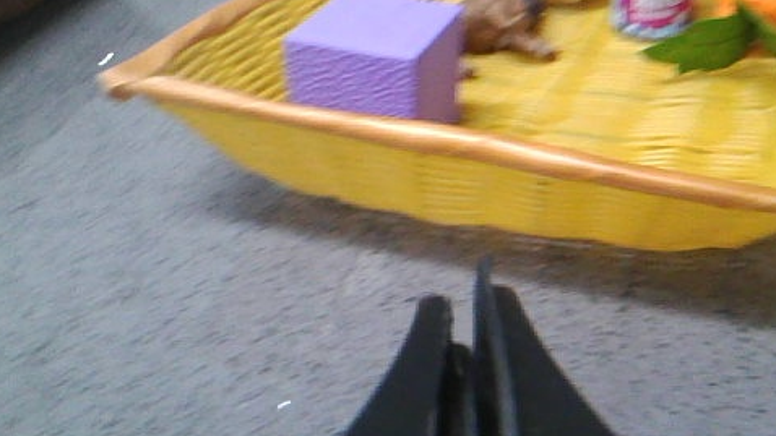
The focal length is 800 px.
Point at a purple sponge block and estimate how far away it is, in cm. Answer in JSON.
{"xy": [379, 52], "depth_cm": 32.3}
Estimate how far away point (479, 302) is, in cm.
11.3
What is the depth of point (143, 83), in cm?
30.7
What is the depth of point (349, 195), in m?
0.326
